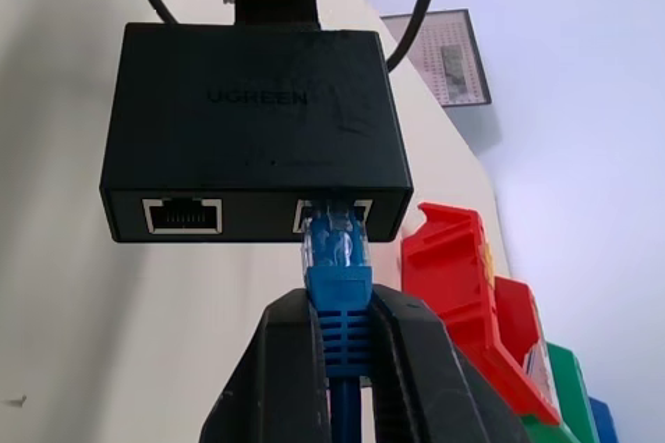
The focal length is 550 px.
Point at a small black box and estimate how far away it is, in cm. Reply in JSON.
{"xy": [241, 126], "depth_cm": 11.8}
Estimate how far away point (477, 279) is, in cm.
42.7
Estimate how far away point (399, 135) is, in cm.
12.4
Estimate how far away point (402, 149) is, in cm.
12.2
